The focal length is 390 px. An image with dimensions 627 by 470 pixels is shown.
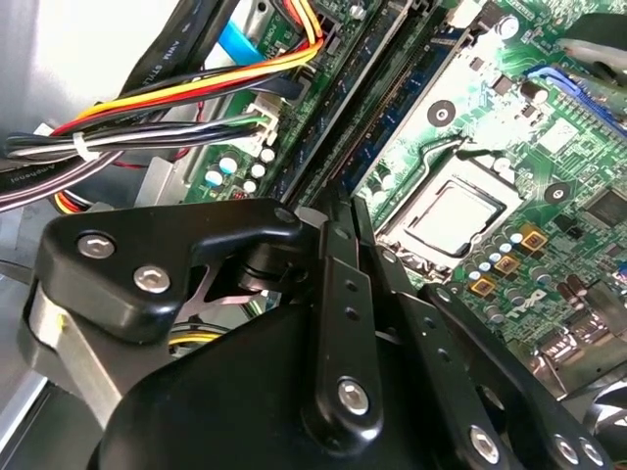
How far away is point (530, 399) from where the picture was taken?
90 millimetres

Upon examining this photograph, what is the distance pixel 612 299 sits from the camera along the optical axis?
0.709 feet

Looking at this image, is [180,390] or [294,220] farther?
[294,220]

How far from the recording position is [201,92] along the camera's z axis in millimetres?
113

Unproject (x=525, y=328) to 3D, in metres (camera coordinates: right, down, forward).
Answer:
(0.135, 0.061, 0.243)

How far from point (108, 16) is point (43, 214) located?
9.6cm

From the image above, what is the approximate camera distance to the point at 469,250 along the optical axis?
20.1cm

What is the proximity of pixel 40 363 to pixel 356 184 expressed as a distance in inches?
5.19

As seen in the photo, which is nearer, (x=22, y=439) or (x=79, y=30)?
(x=79, y=30)

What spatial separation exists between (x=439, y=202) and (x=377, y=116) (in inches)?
2.08

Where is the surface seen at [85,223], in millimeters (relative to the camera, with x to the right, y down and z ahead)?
(-46, -2, 79)

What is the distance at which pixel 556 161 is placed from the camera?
0.18 metres

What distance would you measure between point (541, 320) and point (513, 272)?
49 millimetres

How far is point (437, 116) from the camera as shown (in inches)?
6.54

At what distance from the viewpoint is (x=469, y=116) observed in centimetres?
16.6

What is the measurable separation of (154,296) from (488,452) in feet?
0.21

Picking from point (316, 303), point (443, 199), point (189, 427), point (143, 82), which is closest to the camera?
point (189, 427)

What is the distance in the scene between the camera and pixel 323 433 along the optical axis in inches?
2.43

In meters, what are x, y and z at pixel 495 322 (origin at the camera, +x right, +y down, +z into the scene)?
(0.112, 0.056, 0.236)

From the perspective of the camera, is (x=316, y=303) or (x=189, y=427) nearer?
(x=189, y=427)

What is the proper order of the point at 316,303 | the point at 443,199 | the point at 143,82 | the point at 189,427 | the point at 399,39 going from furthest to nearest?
1. the point at 443,199
2. the point at 399,39
3. the point at 143,82
4. the point at 316,303
5. the point at 189,427

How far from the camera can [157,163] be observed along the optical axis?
7.33 inches

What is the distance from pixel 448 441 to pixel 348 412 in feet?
0.06
